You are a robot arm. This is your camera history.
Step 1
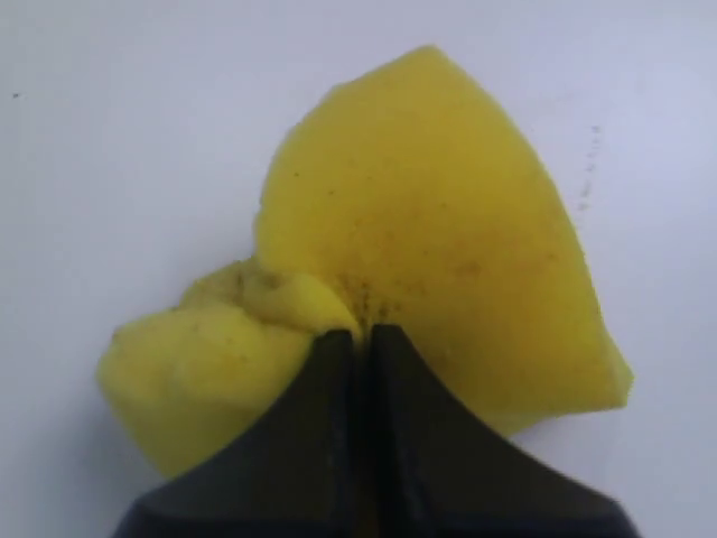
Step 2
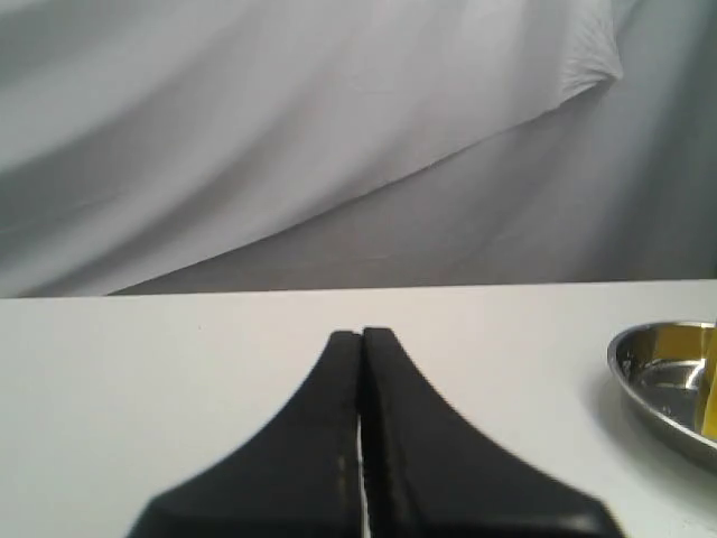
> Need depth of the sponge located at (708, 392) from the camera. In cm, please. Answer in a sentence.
It's 50.0cm away.
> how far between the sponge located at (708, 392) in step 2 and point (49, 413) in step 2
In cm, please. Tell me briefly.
approx 58.0cm
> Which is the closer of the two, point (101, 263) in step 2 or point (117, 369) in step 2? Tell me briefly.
Point (117, 369) in step 2, I think.
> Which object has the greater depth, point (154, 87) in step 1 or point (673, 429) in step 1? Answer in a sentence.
The more distant is point (154, 87) in step 1.
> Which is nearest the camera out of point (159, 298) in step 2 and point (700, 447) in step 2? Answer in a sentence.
The nearer one is point (700, 447) in step 2.
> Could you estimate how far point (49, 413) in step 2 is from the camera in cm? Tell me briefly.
Maybe 47.9cm.
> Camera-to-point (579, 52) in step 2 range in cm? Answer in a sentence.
I'd estimate 122.9cm.
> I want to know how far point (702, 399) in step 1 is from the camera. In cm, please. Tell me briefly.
Somewhere near 18.1cm.
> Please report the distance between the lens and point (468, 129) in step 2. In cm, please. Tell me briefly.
125.6cm or so.
